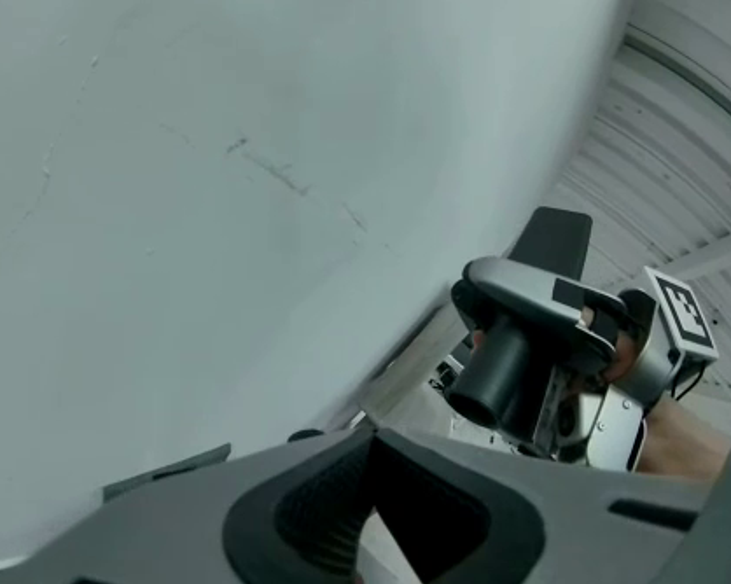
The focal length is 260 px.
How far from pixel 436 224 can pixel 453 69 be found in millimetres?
297

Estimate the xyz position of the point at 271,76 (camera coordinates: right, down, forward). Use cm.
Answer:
(-6.4, -14.7, 14.8)

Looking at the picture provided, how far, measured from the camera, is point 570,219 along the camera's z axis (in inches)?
8.79

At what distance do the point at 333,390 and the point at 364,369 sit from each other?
6.32 inches

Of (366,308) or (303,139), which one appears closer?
(303,139)

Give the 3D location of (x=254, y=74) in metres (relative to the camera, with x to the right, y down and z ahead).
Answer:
(-0.073, -0.142, 0.139)

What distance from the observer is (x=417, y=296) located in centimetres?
76.7

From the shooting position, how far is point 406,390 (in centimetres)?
97.8

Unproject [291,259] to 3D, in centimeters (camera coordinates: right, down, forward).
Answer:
(-8.2, -3.6, 28.8)

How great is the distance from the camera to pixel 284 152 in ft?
0.649

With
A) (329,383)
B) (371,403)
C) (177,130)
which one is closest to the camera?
(177,130)

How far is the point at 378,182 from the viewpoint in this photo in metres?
0.307

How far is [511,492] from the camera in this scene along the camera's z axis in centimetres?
5.6

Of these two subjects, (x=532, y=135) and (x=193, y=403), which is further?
(x=532, y=135)

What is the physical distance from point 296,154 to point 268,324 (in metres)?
0.213

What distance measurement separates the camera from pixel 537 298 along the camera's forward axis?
0.138m

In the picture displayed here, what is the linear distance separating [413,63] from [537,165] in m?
0.910

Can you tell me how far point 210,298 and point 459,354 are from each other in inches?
141.52

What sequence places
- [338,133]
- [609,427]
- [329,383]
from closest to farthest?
[609,427]
[338,133]
[329,383]

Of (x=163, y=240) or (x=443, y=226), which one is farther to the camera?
(x=443, y=226)

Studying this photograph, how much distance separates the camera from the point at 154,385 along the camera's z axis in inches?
9.61

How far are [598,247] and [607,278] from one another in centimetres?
58.4

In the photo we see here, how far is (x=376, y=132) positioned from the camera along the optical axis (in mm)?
249
